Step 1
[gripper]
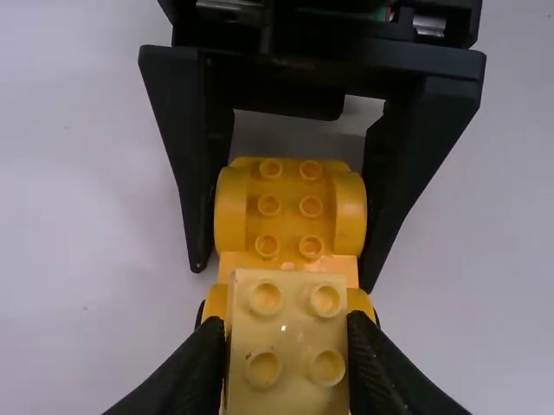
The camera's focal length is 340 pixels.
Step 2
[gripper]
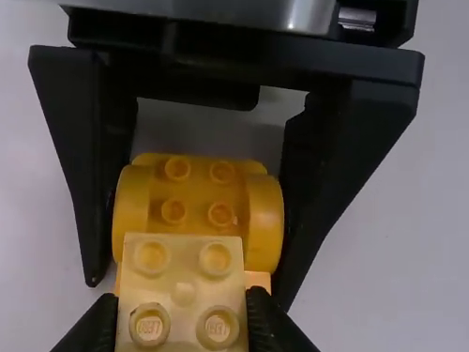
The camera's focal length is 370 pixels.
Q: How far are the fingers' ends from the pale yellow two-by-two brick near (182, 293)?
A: 0.006 metres
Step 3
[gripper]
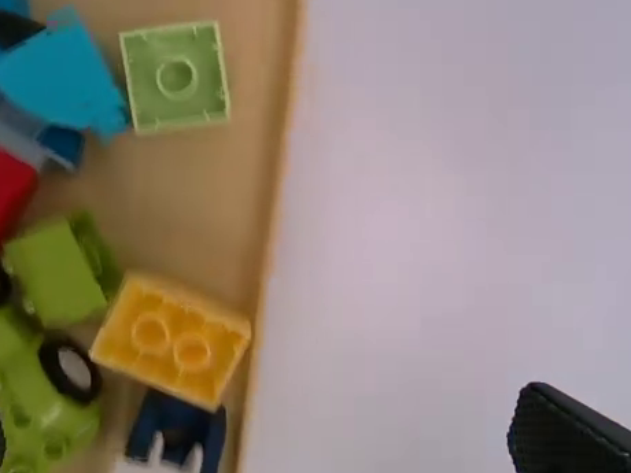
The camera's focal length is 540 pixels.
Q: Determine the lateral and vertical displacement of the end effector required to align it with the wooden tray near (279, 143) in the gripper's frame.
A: right: 0.008 metres; up: 0.011 metres
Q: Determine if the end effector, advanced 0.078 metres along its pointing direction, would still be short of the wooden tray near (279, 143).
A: yes
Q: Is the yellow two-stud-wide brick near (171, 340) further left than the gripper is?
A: yes
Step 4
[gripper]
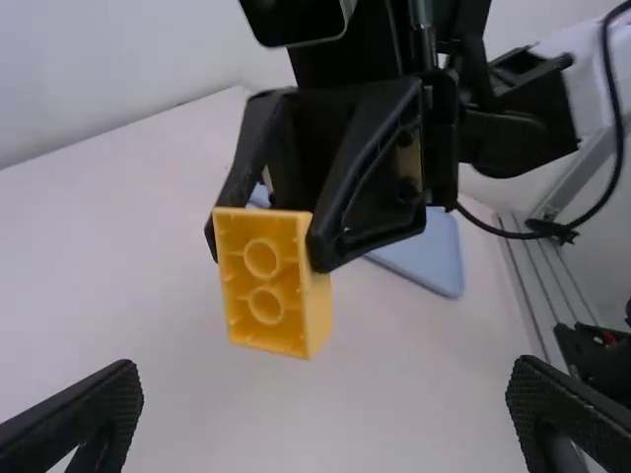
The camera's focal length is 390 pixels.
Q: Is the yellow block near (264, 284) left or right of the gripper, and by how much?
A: left: 0.019 metres
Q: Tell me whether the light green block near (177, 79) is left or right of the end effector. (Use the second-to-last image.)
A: left
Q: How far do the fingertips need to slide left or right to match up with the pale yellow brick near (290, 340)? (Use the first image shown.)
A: right: 0.001 metres
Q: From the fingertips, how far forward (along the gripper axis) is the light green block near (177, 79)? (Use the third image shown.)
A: 0.108 metres
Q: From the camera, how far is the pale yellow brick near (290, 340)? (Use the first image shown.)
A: 0.087 metres
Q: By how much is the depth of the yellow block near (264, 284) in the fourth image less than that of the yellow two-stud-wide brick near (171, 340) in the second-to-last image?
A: 0.069 metres
